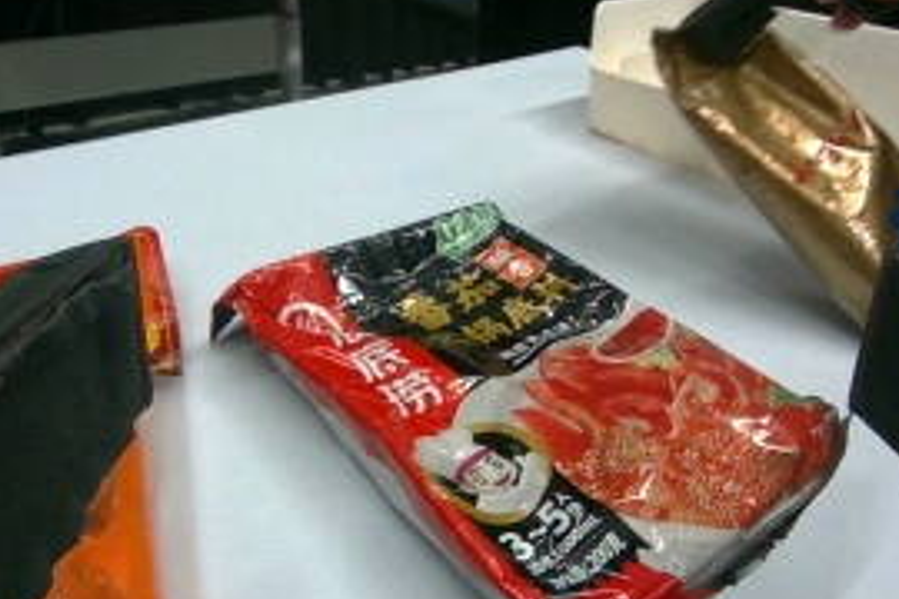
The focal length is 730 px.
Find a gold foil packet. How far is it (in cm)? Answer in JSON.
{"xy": [840, 194], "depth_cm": 31.5}
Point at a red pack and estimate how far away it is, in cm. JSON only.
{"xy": [600, 457], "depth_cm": 21.1}
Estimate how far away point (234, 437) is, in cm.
25.6
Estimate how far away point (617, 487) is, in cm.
19.9
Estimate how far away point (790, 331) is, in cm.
33.2
